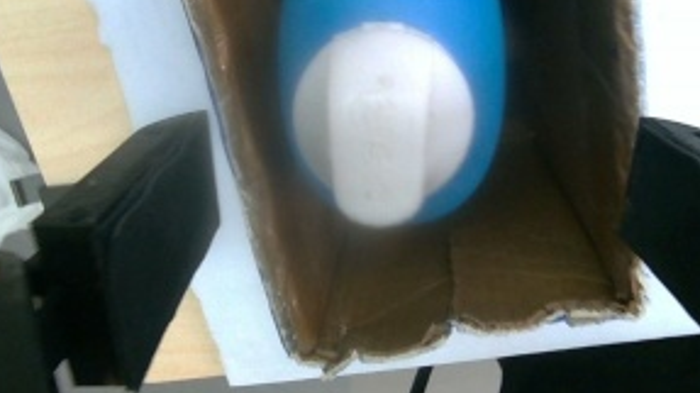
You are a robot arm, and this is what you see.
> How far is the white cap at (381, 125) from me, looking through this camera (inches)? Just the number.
3.4
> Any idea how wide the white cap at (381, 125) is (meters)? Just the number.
0.032
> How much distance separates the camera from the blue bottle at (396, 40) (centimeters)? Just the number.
9.0
